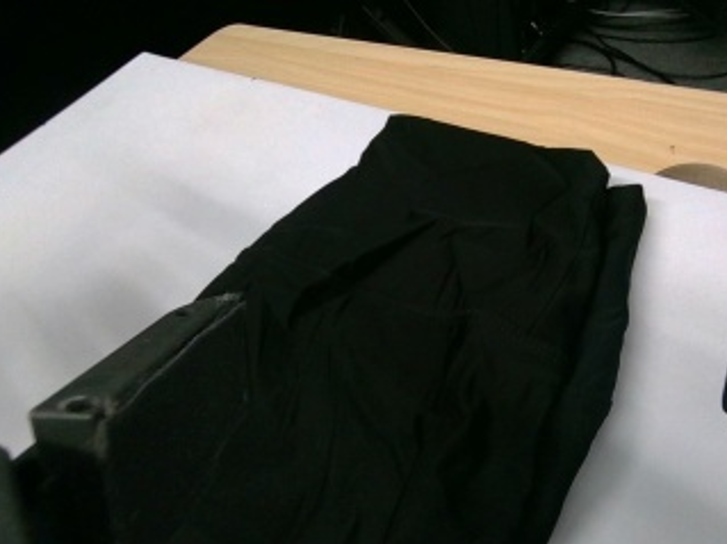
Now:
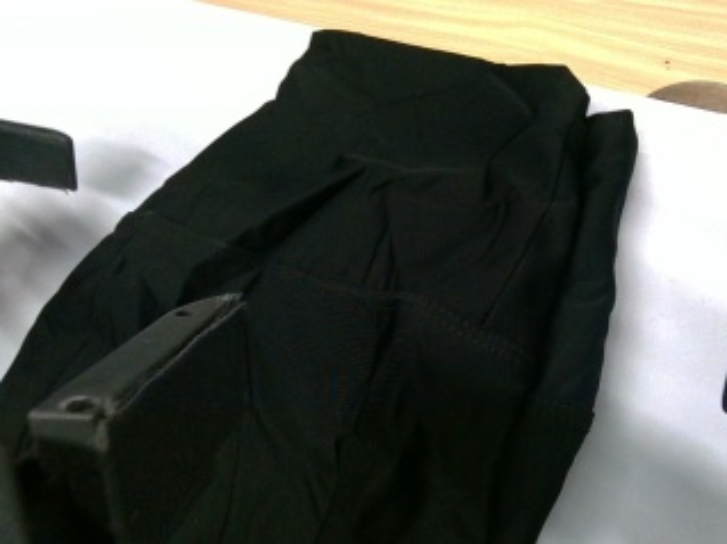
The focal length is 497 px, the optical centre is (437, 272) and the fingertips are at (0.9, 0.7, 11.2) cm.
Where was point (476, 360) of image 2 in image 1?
[525, 357]
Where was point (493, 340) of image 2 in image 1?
[538, 344]
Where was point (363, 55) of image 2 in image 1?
[430, 136]
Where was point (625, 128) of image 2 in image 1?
[637, 198]
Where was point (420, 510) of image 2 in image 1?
[484, 462]
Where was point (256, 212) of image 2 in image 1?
[350, 250]
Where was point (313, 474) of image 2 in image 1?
[397, 443]
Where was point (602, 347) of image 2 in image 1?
[618, 357]
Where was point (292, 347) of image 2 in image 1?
[379, 351]
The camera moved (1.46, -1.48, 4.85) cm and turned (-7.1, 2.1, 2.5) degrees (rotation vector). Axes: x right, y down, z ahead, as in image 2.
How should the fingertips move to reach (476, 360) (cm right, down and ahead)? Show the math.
Same point in image 1: (525, 357)
Lens distortion: small
Without the rotation = (525, 357) rotated by (7.1, -2.1, -2.5) degrees = (508, 291)
Disparity in y = 291 - 360 = -69 px
Pixels from centre = 291 - 272 = 19 px
Depth = (focal length * move down - pixels from centre * move ahead) / disparity = (497 * (-1.48) - 19 * 4.85) / (-69) = (-735.56 - 92.15) / (-69) = -827.71 / (-69) = 12.0 cm
Right of the camera = (x - centre x) * depth / focal length = (476 - 437) * 12.0 / 497 = 0.9 cm
Down from the camera = (y - centre y) * depth / focal length = (360 - 272) * 12.0 / 497 = 2.1 cm
From the fingertips = (right, down, depth) - fingertips = (0.9, 2.1, 12.0) - (0.9, 0.7, 11.2) = (0.0, 1.4, 0.8) cm
Is that point where the fingertips would close? maybe
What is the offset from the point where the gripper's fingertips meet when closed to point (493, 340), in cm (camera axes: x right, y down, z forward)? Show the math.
Same point in image 1: (538, 344)
Lens distortion: small
Without the rotation = (538, 344) rotated by (7.1, -2.1, -2.5) degrees = (520, 278)
Disparity in y = 278 - 340 = -62 px
Pixels from centre = 278 - 272 = 6 px
Depth = (focal length * move down - pixels from centre * move ahead) / disparity = (497 * (-1.48) - 6 * 4.85) / (-62) = (-735.56 - 29.1) / (-62) = -764.66 / (-62) = 12.3 cm
Right of the camera = (x - centre x) * depth / focal length = (493 - 437) * 12.3 / 497 = 1.4 cm
Down from the camera = (y - centre y) * depth / focal length = (340 - 272) * 12.3 / 497 = 1.7 cm
From the fingertips = (right, down, depth) - fingertips = (1.4, 1.7, 12.3) - (0.9, 0.7, 11.2) = (0.5, 1.0, 1.1) cm
Is that point where the fingertips would close? maybe
